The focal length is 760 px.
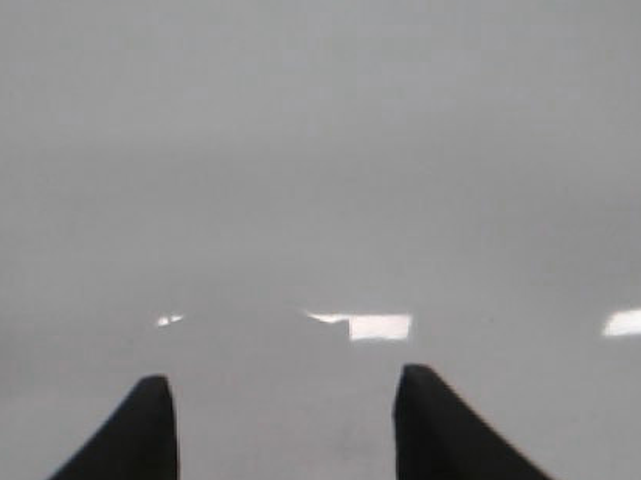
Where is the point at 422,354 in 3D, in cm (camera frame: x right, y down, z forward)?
(4.3, 4.8, 32.3)

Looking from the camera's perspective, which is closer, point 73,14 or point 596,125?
point 73,14

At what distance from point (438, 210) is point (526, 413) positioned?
3.66 inches

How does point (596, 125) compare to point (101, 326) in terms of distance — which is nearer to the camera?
point (101, 326)

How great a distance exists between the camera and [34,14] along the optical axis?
1.013 ft

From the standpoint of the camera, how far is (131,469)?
8.5 cm

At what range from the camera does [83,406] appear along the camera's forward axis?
308mm

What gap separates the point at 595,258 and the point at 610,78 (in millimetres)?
78

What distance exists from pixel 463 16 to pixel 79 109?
167 millimetres

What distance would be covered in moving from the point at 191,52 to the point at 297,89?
1.85 inches

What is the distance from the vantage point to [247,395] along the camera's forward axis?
12.41 inches

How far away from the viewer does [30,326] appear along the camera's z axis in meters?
0.307

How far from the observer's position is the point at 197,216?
0.315 metres

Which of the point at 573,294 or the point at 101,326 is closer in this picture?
the point at 101,326

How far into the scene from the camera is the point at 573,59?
33.3cm

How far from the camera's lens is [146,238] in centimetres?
31.2

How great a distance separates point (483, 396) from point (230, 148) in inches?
5.87

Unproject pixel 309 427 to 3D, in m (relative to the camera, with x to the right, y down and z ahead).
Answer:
(-0.005, 0.078, 0.318)

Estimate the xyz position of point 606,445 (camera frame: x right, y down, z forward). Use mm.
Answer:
(119, 86, 329)

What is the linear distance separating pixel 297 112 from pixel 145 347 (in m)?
0.116

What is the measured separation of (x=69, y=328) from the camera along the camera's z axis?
12.13 inches
